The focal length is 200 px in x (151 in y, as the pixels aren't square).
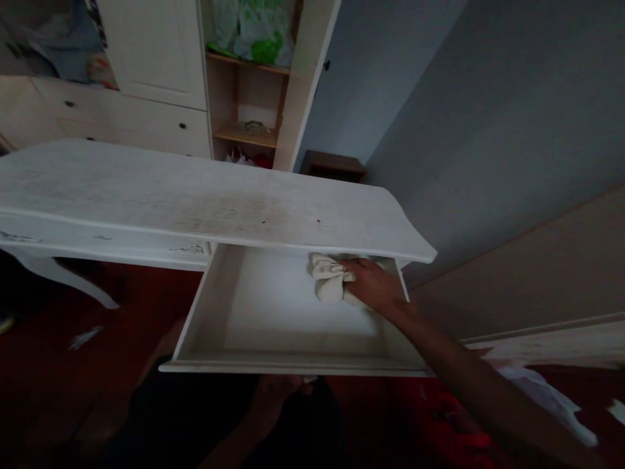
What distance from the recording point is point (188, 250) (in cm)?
41.3

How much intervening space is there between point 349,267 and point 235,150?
1.63 m

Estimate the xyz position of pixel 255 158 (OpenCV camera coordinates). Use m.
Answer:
(-0.474, -0.836, 1.646)

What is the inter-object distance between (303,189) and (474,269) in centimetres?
67.2

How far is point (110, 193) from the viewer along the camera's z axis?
0.36m

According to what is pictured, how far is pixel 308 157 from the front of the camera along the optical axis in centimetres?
171.8

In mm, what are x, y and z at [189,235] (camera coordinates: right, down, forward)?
(-228, 2, 355)

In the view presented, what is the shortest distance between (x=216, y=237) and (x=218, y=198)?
0.480 ft

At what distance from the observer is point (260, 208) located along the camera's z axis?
1.472 feet

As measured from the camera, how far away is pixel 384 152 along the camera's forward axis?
1570 millimetres

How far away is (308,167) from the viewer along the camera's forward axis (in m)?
1.69

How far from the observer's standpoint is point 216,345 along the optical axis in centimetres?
34.4

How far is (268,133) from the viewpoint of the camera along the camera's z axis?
137.5 cm

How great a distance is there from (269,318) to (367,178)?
1746 millimetres

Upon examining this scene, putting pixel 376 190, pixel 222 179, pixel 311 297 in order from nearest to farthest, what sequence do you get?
1. pixel 311 297
2. pixel 222 179
3. pixel 376 190

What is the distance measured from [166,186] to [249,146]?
1.54 metres

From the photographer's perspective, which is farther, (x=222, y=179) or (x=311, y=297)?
(x=222, y=179)

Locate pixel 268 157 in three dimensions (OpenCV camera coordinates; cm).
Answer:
(-38.5, -89.4, 174.0)

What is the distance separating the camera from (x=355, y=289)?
0.39 m

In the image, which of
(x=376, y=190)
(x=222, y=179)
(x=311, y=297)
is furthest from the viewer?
(x=376, y=190)

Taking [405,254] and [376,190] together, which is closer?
[405,254]

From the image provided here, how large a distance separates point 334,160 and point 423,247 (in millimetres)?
1499
